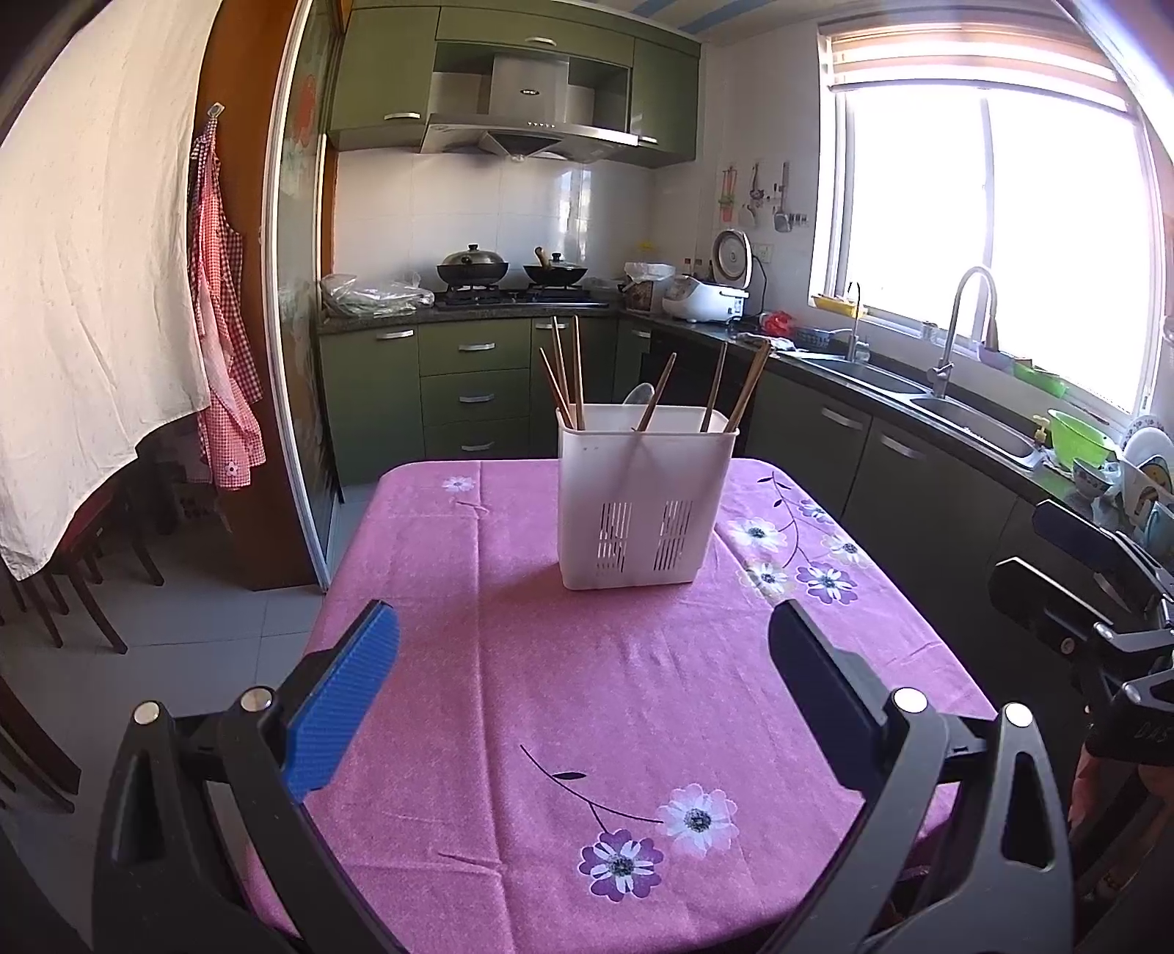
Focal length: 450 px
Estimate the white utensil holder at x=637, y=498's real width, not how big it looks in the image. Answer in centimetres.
13.7 cm
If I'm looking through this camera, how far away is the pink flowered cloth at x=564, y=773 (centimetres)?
24.5 cm
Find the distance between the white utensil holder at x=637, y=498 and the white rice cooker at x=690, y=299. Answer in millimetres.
1460 mm
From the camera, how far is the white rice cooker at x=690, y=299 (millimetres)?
1589 mm
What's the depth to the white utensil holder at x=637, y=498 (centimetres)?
36.3 cm
